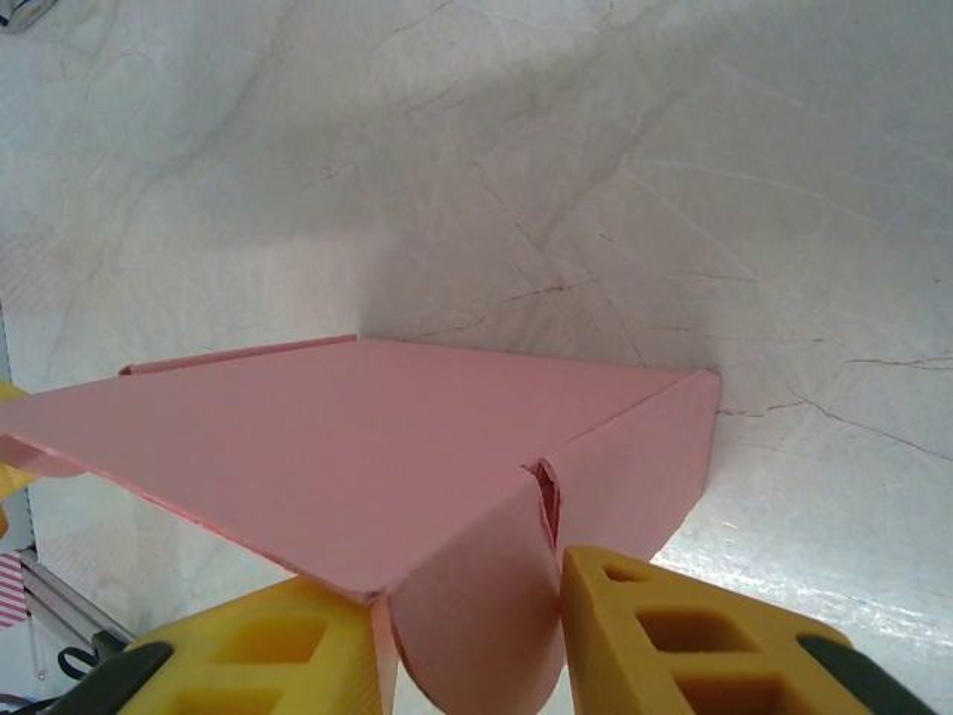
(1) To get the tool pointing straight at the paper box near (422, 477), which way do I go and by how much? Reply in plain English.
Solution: 0.9 cm left and 1.3 cm up to line up with the paper box near (422, 477).
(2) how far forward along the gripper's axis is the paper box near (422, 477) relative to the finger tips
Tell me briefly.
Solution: The paper box near (422, 477): 0.9 cm.
